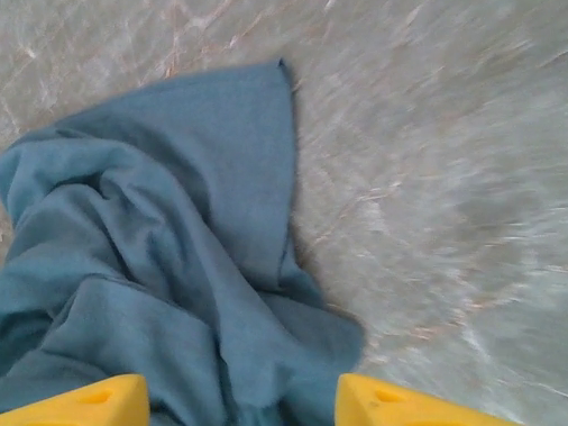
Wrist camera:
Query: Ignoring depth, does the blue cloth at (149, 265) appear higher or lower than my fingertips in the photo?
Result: Higher.
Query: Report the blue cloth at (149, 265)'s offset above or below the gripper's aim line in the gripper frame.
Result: Down: 35 mm.
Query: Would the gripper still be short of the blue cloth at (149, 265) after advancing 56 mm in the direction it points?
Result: Yes.
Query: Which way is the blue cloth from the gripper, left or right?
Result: Left.
